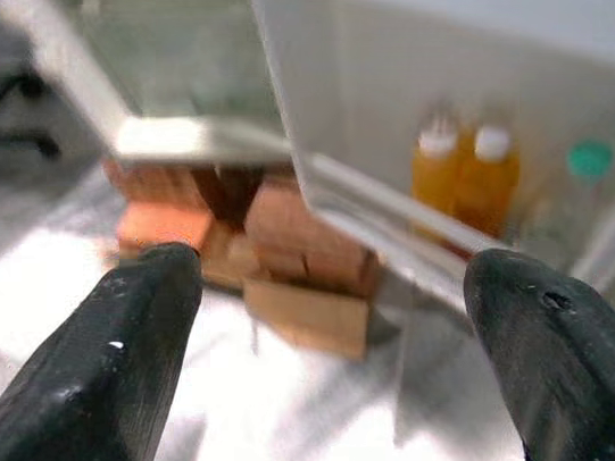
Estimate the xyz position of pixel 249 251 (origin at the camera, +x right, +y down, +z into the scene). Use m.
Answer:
(-0.118, 0.043, 0.950)

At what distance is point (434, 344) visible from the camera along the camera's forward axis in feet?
2.632

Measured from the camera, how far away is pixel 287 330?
84.5 centimetres

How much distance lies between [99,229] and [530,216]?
92.0 centimetres

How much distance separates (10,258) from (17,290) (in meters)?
0.097

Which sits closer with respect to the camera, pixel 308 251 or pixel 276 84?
pixel 276 84

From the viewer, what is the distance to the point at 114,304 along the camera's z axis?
67mm

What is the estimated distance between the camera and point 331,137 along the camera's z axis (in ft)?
1.807

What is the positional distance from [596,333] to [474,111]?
1.253ft

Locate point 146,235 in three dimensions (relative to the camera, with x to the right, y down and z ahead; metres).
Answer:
(-0.325, 0.011, 0.934)

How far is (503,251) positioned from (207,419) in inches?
31.42

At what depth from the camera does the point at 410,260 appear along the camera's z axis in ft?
1.852

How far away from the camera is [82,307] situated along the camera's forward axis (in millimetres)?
69

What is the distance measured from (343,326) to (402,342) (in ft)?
0.362

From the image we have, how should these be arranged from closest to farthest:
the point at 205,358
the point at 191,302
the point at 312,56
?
the point at 191,302, the point at 312,56, the point at 205,358

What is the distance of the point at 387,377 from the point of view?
78.4cm

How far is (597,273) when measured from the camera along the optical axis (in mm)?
356

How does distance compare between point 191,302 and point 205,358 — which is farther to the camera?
point 205,358

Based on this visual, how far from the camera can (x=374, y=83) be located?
470mm

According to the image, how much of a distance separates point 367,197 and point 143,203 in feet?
1.969

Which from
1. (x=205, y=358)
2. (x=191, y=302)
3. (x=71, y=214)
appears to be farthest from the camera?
(x=71, y=214)

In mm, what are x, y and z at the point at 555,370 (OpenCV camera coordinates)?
(36, 21, 67)
